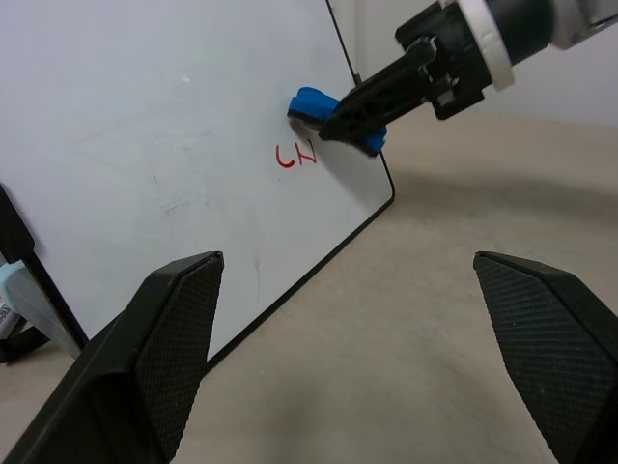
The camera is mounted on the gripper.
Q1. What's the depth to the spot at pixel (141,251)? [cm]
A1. 18.1 cm from the camera.

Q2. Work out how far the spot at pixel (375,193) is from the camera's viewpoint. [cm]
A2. I'd say 32.6 cm.

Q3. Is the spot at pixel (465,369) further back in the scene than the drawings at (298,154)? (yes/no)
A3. no

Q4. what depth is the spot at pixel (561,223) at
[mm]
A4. I'd estimate 303 mm.

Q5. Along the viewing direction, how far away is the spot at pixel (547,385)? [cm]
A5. The spot at pixel (547,385) sits about 7.3 cm away.

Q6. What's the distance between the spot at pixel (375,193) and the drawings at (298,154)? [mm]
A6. It's about 90 mm.

